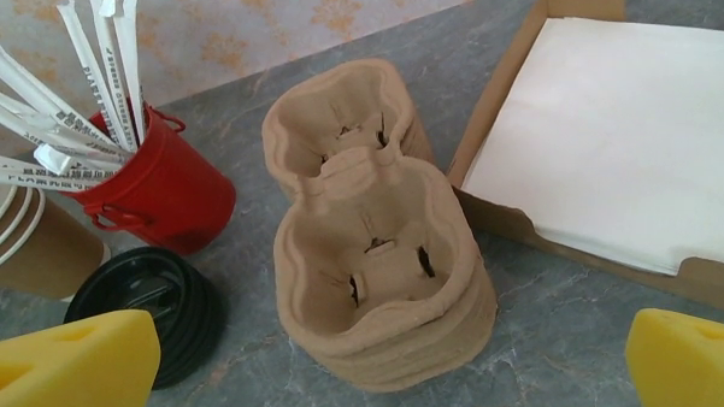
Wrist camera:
> To bring the brown pulp cup carrier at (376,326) horizontally closer to the red cup, is moving it leftward in the image the wrong way?
no
> In Hebrew reading order, which of the brown pulp cup carrier or the red cup would be read first?
the brown pulp cup carrier
